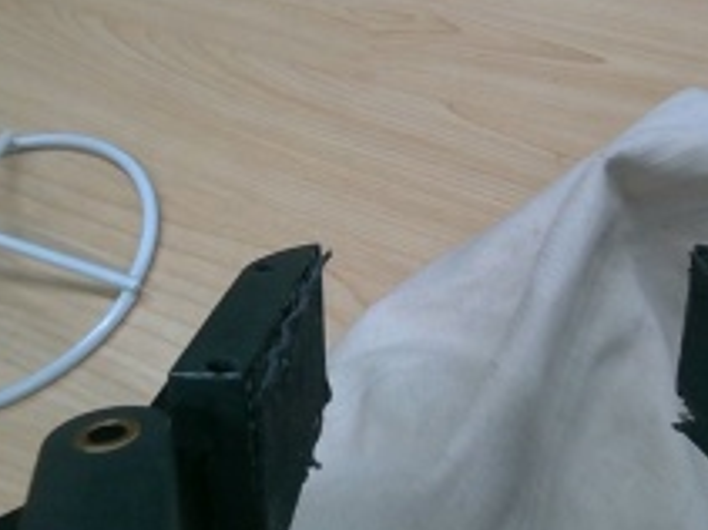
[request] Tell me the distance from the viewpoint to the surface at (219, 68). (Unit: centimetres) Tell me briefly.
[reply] About 36 centimetres.
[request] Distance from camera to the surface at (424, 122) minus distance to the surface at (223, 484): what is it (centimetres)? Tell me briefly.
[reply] The surface at (424, 122) sits 24 centimetres further back.
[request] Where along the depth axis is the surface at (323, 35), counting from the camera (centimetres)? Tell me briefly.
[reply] The depth is 36 centimetres.
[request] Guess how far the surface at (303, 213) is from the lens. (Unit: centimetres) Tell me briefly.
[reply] Somewhere near 30 centimetres.
